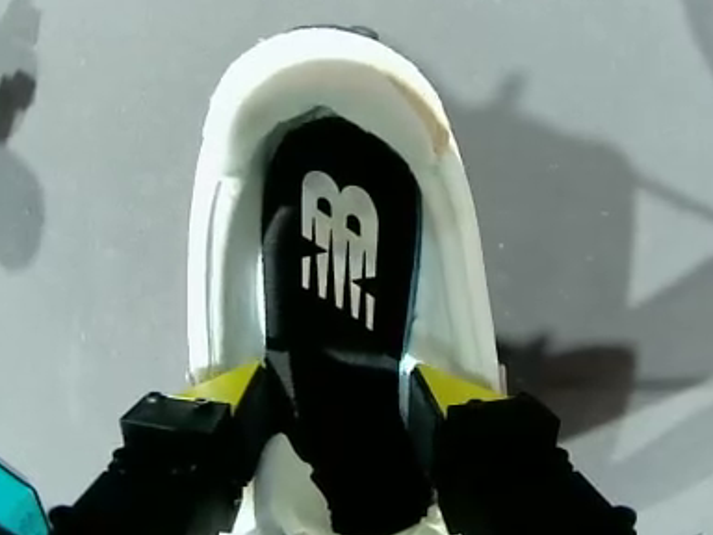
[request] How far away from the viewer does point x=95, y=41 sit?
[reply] ~6.5 in
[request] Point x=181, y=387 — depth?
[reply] ~8.0 in
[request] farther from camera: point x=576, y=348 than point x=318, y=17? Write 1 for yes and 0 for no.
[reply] 1
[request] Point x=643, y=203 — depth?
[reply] ~7.4 in
